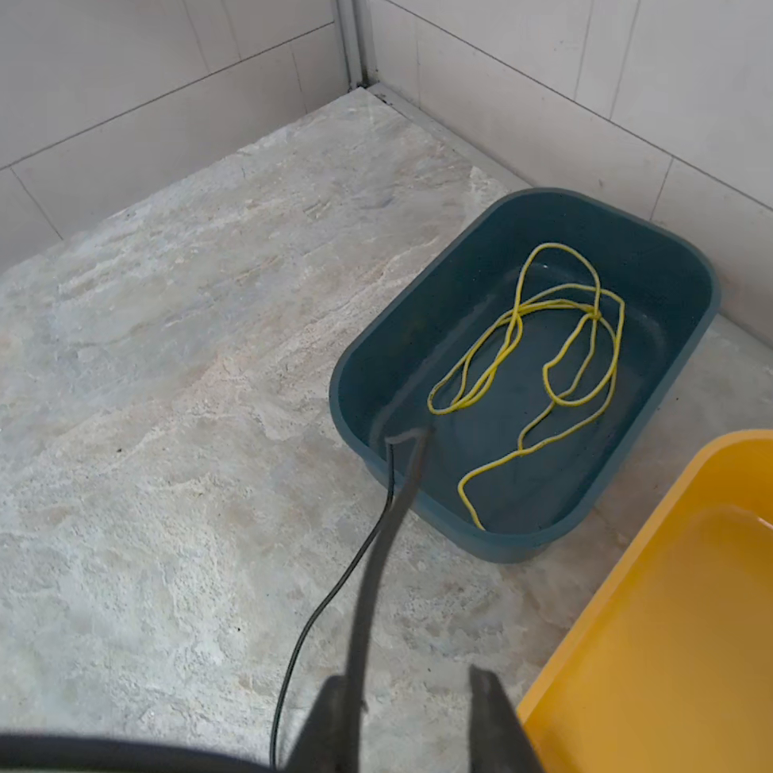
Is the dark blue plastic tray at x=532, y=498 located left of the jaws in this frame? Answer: no
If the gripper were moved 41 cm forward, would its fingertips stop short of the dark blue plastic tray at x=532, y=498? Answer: no
